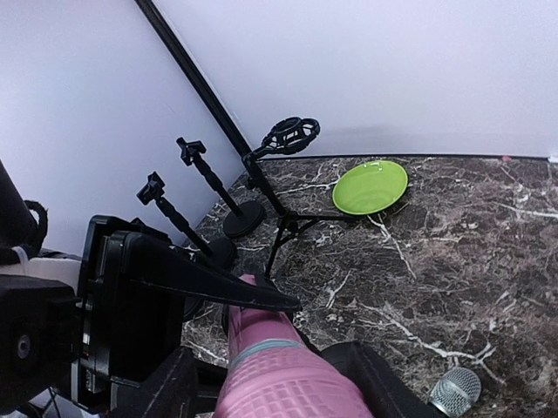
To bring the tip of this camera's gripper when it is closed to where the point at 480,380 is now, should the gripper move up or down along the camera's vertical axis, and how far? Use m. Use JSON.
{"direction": "down", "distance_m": 0.138}

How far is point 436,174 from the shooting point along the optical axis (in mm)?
500

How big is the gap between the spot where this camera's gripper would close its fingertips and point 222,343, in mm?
417

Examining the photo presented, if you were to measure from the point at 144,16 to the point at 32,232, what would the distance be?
799 millimetres

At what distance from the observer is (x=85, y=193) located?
626mm

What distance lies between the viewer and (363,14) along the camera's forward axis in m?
0.44

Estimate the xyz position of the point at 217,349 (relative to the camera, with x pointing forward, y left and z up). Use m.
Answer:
(0.458, 0.089, -0.234)

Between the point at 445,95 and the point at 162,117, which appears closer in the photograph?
the point at 445,95

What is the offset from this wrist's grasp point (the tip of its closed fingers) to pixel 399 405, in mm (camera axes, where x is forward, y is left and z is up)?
(-35, -32, 3)

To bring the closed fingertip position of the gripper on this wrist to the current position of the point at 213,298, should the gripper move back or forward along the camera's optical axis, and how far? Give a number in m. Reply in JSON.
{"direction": "forward", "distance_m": 0.026}

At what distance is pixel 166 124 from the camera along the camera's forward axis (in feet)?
2.51

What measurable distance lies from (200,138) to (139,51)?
0.32 metres

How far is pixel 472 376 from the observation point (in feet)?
0.72

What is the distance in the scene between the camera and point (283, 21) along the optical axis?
534 millimetres

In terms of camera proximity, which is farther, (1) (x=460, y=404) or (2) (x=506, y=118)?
(2) (x=506, y=118)

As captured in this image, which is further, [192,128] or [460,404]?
[192,128]

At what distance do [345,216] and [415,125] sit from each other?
0.25 m

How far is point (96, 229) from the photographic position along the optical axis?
12.6 centimetres

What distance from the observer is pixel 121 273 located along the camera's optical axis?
116 millimetres

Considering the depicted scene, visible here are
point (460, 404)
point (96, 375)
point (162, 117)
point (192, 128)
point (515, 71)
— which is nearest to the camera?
point (96, 375)

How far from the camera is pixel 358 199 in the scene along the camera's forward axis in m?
0.55

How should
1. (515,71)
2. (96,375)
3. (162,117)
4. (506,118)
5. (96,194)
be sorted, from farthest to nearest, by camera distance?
(162,117) > (96,194) > (506,118) > (515,71) > (96,375)

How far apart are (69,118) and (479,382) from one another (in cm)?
87.0

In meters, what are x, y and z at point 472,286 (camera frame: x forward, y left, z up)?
(0.323, -0.266, -0.102)

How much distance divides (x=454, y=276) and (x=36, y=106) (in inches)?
34.38

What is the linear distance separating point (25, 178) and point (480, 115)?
950 mm

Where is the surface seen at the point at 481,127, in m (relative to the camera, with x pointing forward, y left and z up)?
(0.453, -0.397, 0.155)
